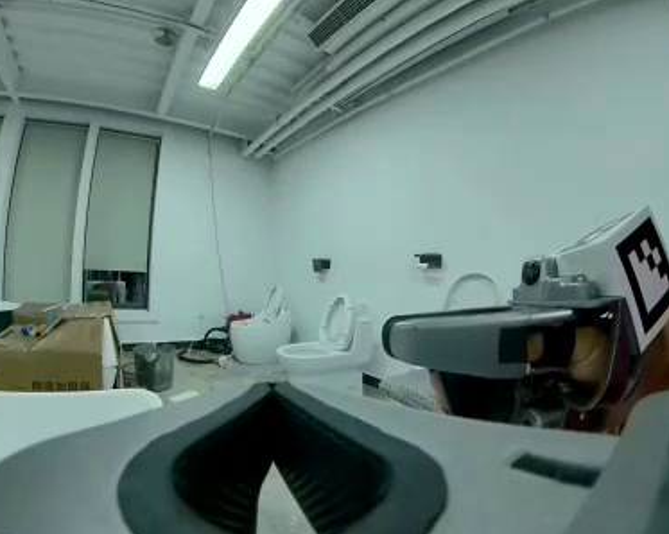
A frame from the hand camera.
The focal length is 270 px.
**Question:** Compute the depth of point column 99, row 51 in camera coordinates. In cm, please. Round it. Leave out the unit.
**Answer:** 143

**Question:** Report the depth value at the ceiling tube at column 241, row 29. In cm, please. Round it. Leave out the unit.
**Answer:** 141

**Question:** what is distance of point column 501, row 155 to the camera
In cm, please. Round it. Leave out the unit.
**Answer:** 168

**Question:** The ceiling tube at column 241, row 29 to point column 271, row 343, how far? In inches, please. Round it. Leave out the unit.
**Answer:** 111

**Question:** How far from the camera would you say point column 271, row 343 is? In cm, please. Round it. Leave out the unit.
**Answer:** 277

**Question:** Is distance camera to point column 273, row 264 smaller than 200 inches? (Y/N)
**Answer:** Y

